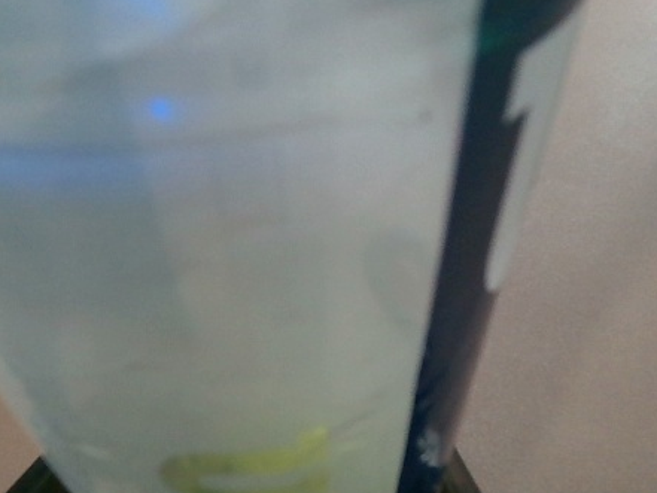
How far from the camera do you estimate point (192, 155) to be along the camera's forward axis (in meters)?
0.120

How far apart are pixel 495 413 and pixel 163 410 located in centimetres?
16.0

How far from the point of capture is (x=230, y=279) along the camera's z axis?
123 millimetres

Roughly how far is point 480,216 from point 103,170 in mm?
198

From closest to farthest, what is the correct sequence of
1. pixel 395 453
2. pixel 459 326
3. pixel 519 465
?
1. pixel 395 453
2. pixel 519 465
3. pixel 459 326

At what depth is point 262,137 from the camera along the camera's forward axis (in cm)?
12.1

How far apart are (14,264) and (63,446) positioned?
0.151 feet

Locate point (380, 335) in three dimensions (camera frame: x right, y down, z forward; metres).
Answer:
(0.013, 0.022, 0.142)

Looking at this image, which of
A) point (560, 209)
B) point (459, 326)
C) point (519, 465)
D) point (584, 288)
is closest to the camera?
point (519, 465)

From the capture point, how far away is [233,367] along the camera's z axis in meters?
0.125

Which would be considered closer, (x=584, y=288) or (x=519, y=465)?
(x=519, y=465)

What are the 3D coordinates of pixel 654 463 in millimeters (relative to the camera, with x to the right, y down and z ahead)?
(127, 85, 231)

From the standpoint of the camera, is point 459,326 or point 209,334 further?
point 459,326

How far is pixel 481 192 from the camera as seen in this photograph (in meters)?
0.279

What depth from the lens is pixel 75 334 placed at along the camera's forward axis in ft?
0.413

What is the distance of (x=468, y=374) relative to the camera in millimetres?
249

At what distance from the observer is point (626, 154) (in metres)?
0.393

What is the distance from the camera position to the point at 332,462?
0.439ft

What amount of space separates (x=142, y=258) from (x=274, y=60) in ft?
0.167

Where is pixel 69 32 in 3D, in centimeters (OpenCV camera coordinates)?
(-5.3, -4.4, 11.6)

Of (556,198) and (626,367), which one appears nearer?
(626,367)

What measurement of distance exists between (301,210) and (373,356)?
1.62 inches

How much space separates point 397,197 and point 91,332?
78mm
